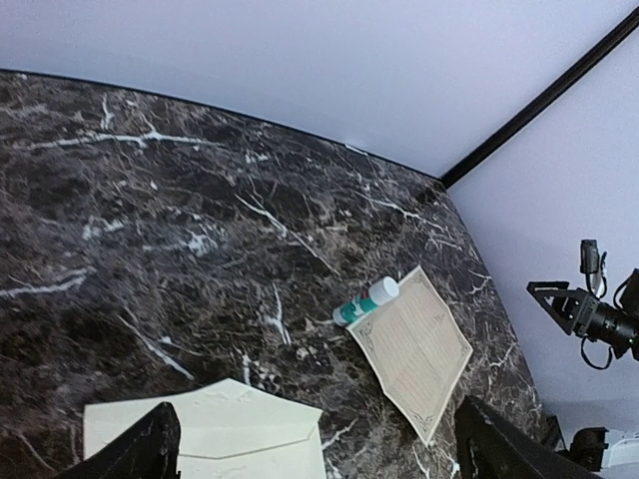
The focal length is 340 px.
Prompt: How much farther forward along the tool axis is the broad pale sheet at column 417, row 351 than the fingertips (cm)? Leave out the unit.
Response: 28.8

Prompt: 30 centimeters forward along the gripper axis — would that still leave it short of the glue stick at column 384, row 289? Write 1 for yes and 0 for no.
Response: 0

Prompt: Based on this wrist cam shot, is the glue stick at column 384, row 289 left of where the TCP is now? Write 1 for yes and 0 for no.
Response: 0

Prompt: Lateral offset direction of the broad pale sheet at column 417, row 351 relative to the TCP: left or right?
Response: right

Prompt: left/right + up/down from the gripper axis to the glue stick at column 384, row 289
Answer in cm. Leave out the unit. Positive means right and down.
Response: [7.2, 10.0]

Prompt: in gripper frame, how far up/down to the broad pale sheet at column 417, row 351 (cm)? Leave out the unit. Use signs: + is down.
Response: 23.9

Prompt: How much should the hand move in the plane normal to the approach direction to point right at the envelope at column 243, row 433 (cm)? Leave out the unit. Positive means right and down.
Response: [-6.3, 17.6]

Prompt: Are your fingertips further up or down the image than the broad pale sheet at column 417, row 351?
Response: down

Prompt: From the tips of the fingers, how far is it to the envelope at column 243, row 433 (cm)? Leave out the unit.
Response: 21.7

